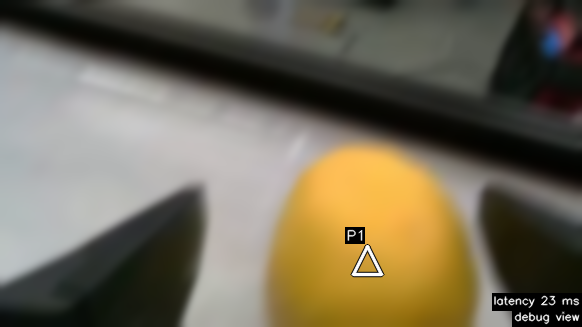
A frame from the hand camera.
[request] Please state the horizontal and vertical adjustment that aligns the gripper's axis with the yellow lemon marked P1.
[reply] Right 4 millimetres and down 5 millimetres.
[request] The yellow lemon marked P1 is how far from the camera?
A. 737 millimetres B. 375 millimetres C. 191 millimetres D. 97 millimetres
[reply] D.
